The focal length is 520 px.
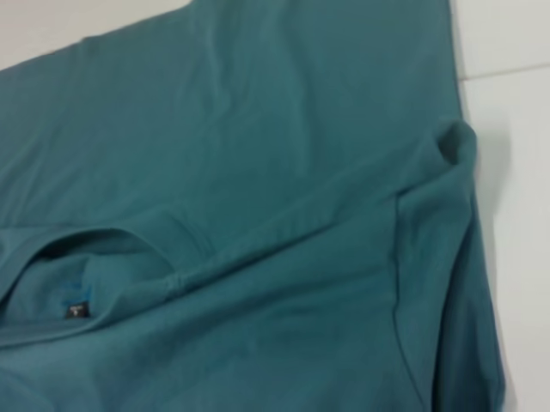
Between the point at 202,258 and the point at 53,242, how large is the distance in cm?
13.0

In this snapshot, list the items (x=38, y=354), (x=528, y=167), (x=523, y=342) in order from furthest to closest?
(x=38, y=354), (x=528, y=167), (x=523, y=342)

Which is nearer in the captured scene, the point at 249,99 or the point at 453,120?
the point at 453,120

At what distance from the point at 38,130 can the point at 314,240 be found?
0.321 m

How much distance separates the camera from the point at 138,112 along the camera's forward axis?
17.15 inches

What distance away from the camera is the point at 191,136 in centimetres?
39.2

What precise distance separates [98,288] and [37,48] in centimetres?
35.9

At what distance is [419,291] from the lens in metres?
0.257

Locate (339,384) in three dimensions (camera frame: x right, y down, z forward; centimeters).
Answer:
(2.8, 8.3, 24.7)

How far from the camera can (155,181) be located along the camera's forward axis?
380 mm

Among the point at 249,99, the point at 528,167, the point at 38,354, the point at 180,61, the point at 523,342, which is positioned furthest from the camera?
the point at 180,61

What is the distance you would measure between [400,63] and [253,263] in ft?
0.547

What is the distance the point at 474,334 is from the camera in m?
0.237

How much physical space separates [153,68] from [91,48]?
10.7 centimetres

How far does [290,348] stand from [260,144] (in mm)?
147

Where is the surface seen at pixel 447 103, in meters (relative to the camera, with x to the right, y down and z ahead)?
(0.101, -0.063, 0.315)

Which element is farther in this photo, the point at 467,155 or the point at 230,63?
the point at 230,63

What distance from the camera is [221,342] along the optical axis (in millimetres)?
284

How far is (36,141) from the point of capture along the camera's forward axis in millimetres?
474

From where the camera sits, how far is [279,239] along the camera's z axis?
30.3 cm

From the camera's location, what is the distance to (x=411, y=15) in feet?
1.215

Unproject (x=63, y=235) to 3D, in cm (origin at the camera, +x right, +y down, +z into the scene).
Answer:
(-15.6, 2.0, 37.8)
